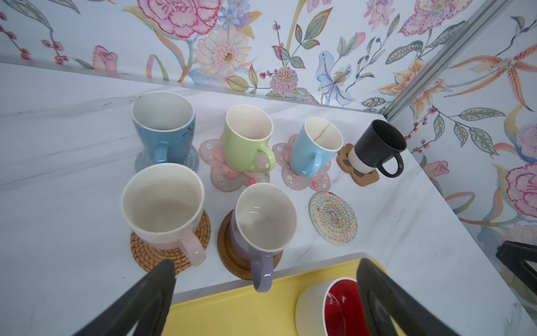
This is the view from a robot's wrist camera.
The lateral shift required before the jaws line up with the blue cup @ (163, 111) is 16 cm left.
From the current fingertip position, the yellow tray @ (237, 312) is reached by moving 4 cm left, 19 cm down and 8 cm forward.
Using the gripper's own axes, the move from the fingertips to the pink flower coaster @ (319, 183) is 13 cm right, 14 cm down and 30 cm forward.
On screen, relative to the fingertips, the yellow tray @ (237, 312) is lower.
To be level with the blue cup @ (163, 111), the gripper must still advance 24 cm.
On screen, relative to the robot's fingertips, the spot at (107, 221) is higher.
